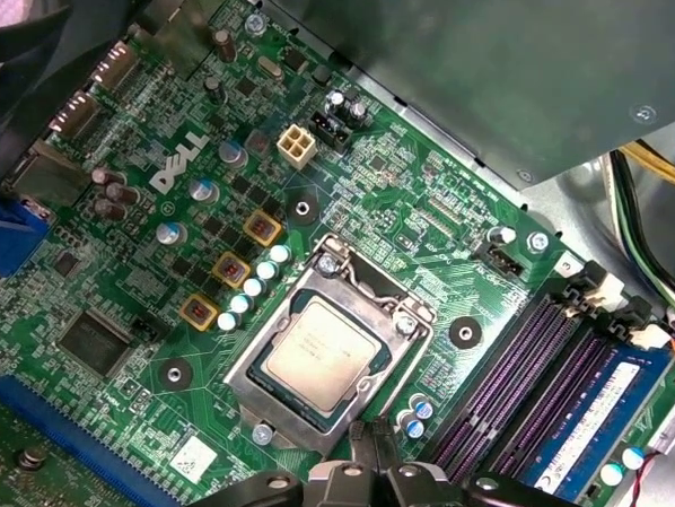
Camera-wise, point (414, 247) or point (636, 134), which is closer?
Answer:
Point (636, 134)
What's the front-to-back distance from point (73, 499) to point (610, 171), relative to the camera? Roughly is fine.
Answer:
29 millimetres
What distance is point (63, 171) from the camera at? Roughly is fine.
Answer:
145 millimetres
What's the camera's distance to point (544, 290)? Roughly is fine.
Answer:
162 millimetres
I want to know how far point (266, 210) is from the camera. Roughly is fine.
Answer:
164 millimetres
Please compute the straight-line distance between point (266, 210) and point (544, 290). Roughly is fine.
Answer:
106 millimetres
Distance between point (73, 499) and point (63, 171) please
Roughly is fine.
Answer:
101 millimetres
